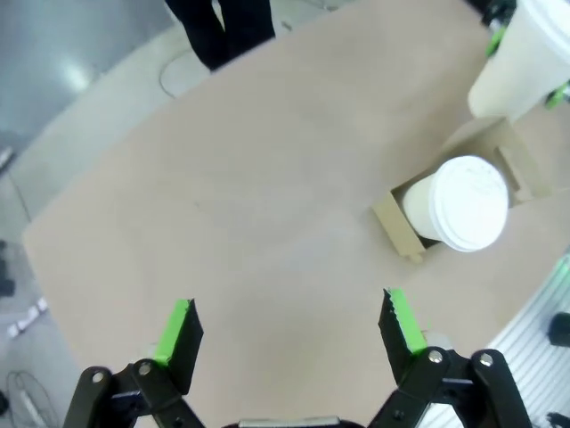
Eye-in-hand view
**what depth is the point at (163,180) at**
46.0 centimetres

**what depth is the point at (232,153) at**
46.4 centimetres

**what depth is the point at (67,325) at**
42.3 centimetres

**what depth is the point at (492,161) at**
27.9 centimetres

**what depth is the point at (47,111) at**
152.6 centimetres

